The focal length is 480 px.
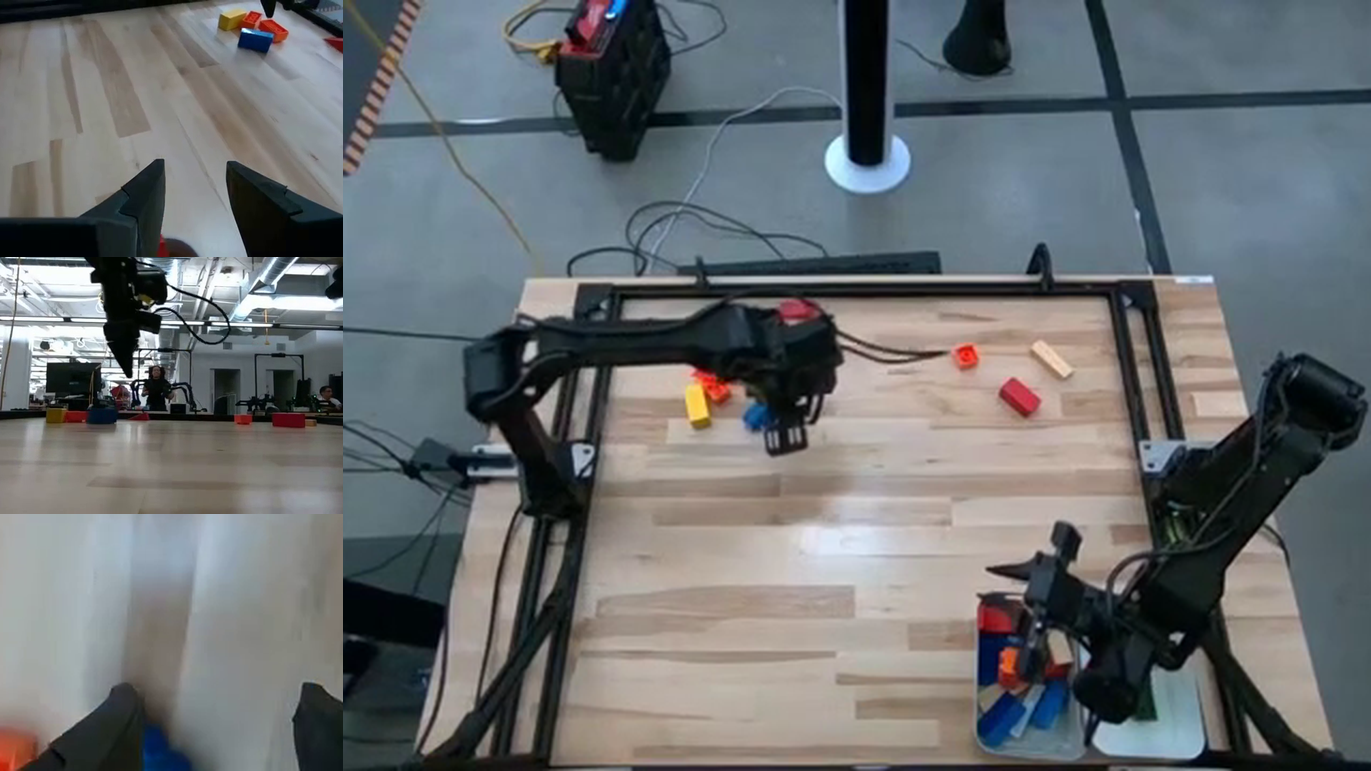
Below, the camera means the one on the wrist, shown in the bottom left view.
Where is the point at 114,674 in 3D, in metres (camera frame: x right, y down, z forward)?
(-0.025, 0.014, 0.214)

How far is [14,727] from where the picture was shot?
22.6 cm

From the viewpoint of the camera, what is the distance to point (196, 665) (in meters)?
0.208

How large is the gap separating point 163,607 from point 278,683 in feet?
0.192

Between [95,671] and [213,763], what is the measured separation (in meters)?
0.067

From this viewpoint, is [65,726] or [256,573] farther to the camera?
[65,726]

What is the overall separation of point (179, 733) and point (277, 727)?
43 millimetres

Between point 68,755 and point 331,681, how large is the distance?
6.00 inches

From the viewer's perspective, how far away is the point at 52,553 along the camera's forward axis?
0.207 m

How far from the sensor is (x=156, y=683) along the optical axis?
212 millimetres

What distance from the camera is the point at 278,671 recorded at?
20.3 centimetres

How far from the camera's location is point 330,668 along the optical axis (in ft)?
0.654

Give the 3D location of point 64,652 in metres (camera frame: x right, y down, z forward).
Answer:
(-0.048, 0.004, 0.216)

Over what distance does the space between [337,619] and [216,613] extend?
50mm

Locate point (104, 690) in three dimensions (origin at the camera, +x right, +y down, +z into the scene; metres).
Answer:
(-0.030, 0.021, 0.216)

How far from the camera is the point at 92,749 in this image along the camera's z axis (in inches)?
2.91

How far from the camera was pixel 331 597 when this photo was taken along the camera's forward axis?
0.636 ft

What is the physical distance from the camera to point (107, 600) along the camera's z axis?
8.19 inches
